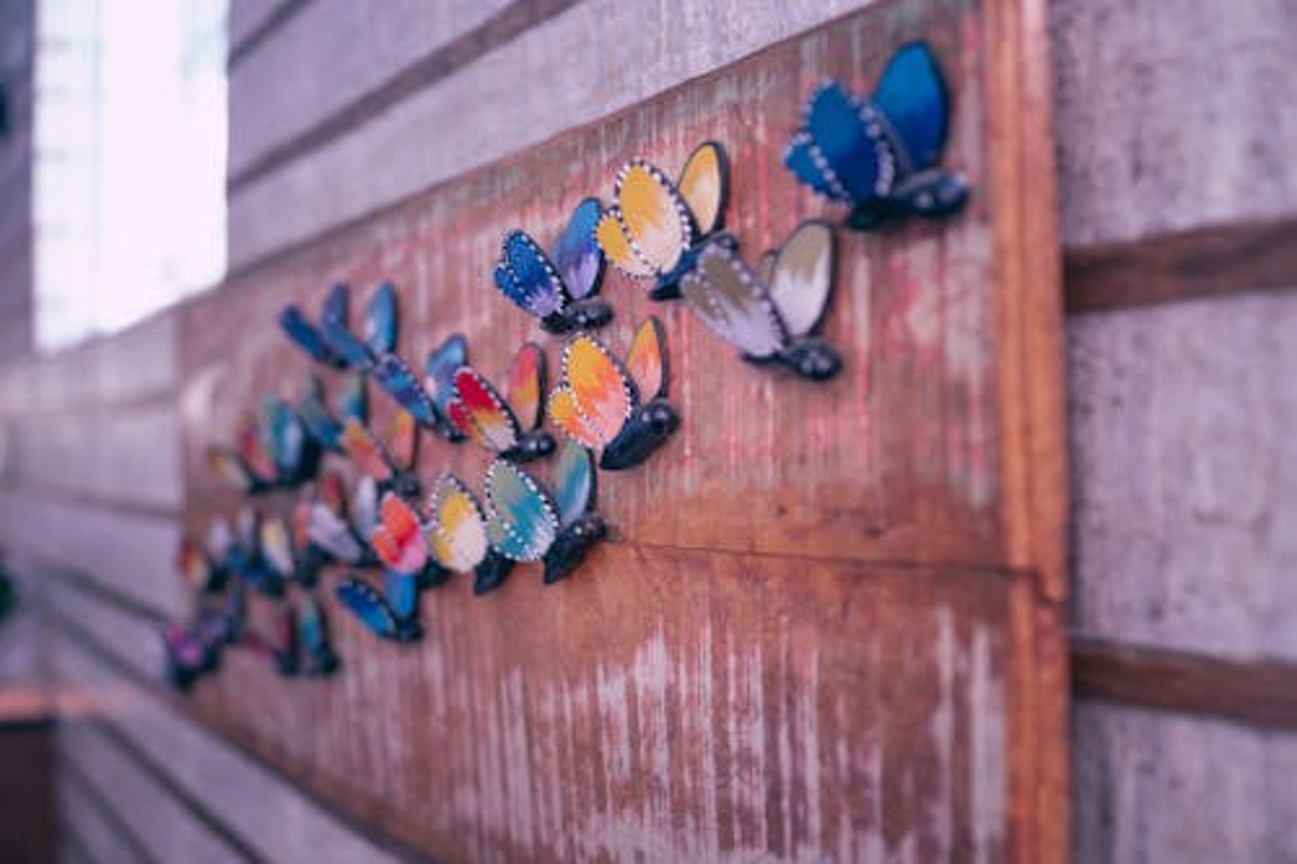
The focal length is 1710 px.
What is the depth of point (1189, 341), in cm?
80.4
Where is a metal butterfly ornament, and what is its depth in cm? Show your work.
Location: (880, 144)
Endpoints: (833, 198), (940, 68)
Apparent size = √((940 − 833)² + (198 − 68)²) = 168 px
Real size ≈ 8.3 cm
Distance from the camera = focal length × real size / apparent size = 1710 × 8.3 / 168 = 84.5 cm
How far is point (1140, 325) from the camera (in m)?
0.82
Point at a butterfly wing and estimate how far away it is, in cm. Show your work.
Location: (914, 105)
Endpoints: (906, 45), (922, 169)
Apparent size = √((922 − 906)² + (169 − 45)²) = 125 px
Real size ≈ 6.2 cm
Distance from the camera = focal length × real size / apparent size = 1710 × 6.2 / 125 = 84.8 cm
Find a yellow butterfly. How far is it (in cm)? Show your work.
Location: (665, 219)
Endpoints: (623, 271), (722, 149)
Apparent size = √((722 − 623)² + (271 − 149)²) = 157 px
Real size ≈ 9.1 cm
Distance from the camera = focal length × real size / apparent size = 1710 × 9.1 / 157 = 99.1 cm
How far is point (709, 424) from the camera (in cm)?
98.2
